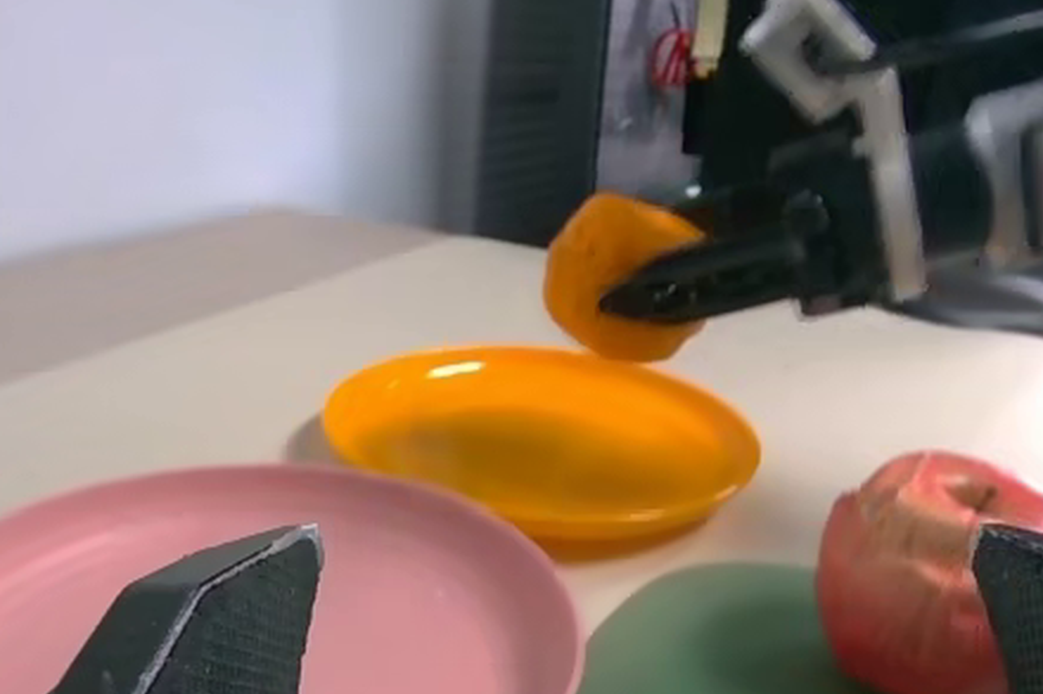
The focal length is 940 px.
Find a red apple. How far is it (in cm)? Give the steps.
Pixel: (897, 590)
Opposite edges: (880, 691), (987, 463)
Apparent size = √((987 - 880)² + (691 - 463)²) = 252 px
Physical size ≈ 7.5 cm
Distance from the camera = focal length · physical size / apparent size = 940 · 7.5 / 252 = 28.0 cm
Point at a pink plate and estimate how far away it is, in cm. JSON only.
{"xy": [444, 662], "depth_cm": 28.0}
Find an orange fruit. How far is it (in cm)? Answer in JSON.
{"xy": [612, 235], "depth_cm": 35.1}
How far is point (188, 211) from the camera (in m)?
0.804
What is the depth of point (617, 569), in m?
0.347
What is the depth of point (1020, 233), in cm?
31.8
